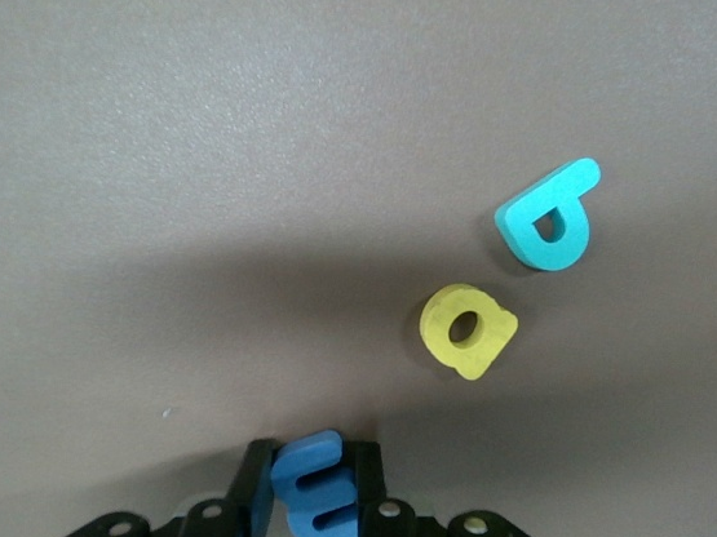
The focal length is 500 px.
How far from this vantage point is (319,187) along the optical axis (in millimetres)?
146

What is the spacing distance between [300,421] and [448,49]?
119 millimetres

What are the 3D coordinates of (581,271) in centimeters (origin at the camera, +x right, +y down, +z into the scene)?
(7.0, 0.1, 15.8)

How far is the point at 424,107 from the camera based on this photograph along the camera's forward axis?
0.479 feet

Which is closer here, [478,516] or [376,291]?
[478,516]

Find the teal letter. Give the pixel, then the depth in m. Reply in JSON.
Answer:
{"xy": [549, 216], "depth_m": 0.153}

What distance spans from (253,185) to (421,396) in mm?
83

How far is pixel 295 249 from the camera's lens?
0.147 metres

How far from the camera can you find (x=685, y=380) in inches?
6.58

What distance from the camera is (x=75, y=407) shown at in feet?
0.478

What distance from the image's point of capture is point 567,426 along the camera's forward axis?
0.539 ft

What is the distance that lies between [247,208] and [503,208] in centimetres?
7.5

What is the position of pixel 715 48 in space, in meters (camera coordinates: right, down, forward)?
(0.106, -0.066, 0.154)

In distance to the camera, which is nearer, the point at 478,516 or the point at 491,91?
the point at 478,516

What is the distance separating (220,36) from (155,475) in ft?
0.430

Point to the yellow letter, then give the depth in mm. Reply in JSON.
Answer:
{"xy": [468, 332], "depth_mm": 156}

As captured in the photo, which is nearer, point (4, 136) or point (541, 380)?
point (4, 136)

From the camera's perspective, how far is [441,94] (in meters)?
0.146

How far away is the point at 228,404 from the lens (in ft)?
0.494
